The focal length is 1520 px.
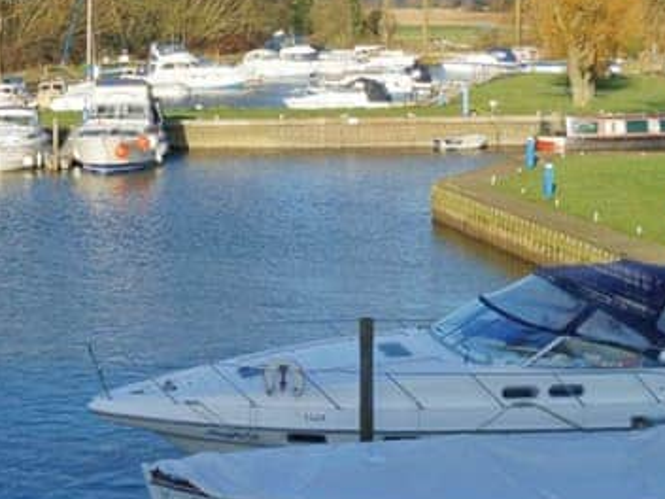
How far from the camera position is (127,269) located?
37.6 meters

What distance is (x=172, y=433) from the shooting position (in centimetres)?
1815

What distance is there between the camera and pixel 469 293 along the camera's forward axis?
3510 cm

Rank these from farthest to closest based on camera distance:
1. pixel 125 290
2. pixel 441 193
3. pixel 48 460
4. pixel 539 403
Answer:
1. pixel 441 193
2. pixel 125 290
3. pixel 48 460
4. pixel 539 403

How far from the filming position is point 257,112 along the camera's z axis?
72531 millimetres

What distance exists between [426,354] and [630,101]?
56294 mm

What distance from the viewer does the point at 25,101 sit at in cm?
7242

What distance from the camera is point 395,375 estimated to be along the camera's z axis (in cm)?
1906

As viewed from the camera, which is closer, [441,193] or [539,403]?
[539,403]

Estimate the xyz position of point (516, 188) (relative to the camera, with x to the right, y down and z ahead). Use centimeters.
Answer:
(537, -181, 4513)

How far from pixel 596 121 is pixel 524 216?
72.9 feet

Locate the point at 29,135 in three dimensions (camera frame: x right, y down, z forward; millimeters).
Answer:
(-11970, -4503, 59310)

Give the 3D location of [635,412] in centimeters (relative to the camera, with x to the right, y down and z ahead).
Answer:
(365, 197, 1887)

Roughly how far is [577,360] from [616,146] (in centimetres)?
4206

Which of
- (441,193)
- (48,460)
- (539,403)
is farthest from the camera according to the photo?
(441,193)

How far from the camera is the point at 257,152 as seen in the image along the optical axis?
65763 millimetres

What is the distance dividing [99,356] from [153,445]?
6.05 meters

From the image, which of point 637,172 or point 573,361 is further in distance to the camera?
point 637,172

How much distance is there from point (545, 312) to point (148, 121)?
4241cm

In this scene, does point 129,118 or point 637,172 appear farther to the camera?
point 129,118

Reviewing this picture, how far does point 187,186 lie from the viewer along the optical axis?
178 feet

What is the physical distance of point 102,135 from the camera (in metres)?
57.9

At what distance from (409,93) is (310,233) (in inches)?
1458
